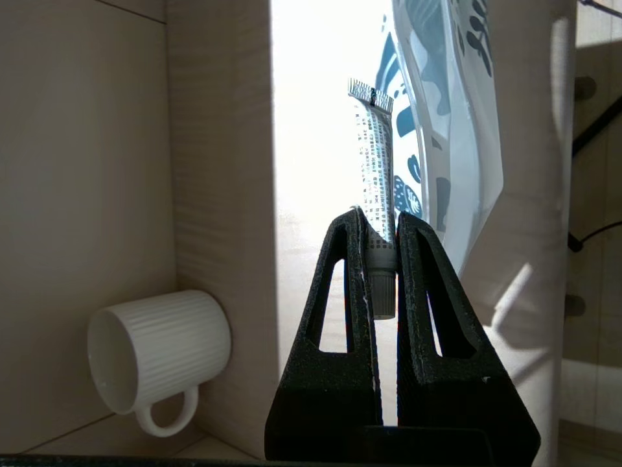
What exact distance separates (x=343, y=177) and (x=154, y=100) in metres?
0.236

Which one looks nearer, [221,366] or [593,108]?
[221,366]

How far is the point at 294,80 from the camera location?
33.6 cm

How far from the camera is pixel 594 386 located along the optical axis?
0.862 metres

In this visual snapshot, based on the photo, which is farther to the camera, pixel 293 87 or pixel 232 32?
pixel 232 32

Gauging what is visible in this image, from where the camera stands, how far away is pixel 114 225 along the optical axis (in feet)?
1.352

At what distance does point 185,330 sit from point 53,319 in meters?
0.114

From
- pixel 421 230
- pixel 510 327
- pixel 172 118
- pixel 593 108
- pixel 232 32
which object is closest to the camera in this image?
pixel 421 230

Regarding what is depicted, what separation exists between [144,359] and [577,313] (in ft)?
2.919

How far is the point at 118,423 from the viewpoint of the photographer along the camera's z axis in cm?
42.0

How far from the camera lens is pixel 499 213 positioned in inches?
9.67

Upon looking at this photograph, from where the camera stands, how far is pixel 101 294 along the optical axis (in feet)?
1.334

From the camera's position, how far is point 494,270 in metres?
0.250

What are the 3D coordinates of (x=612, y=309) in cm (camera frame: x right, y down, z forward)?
(63.2, 15.8, 82.8)

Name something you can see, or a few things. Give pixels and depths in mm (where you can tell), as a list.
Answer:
- printed bag (453, 130)
- white ribbed mug (157, 346): 351 mm

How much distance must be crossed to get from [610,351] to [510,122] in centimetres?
85.2

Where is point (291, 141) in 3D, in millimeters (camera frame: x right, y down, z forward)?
(-15, -74, 343)

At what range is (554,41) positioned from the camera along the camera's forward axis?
0.233m
